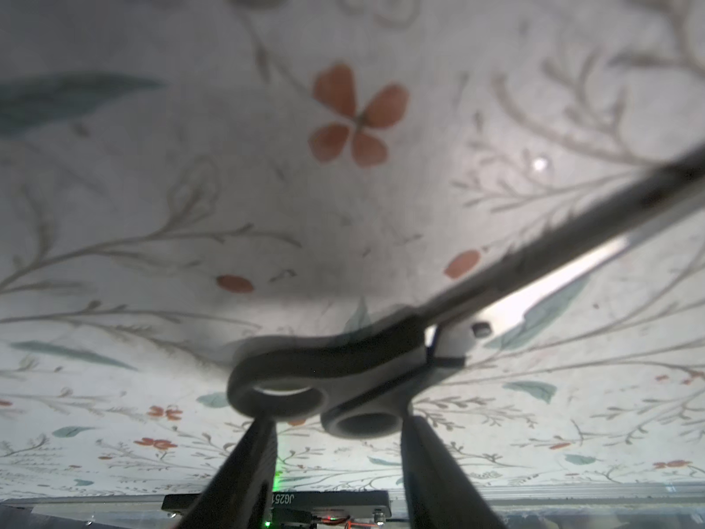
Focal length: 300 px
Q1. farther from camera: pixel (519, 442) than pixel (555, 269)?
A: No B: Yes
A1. B

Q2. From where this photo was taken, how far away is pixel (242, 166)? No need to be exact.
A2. 2 inches

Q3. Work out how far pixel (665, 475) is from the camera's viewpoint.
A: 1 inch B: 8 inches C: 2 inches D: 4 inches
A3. B

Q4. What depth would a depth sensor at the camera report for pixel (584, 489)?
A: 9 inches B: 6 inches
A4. A

